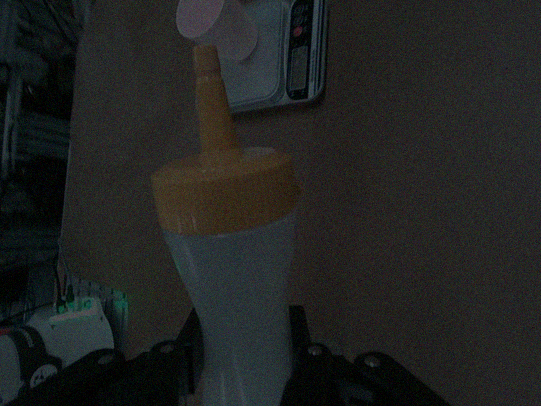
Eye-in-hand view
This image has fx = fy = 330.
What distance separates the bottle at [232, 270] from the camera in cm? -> 9.8
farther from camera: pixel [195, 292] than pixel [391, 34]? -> No.
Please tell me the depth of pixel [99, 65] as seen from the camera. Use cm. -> 70.2
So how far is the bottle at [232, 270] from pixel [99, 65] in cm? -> 77.5
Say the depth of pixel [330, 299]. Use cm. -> 39.1
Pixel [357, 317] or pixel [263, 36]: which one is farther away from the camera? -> pixel [263, 36]
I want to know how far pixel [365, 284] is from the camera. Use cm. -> 37.1
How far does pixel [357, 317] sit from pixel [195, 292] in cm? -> 30.9
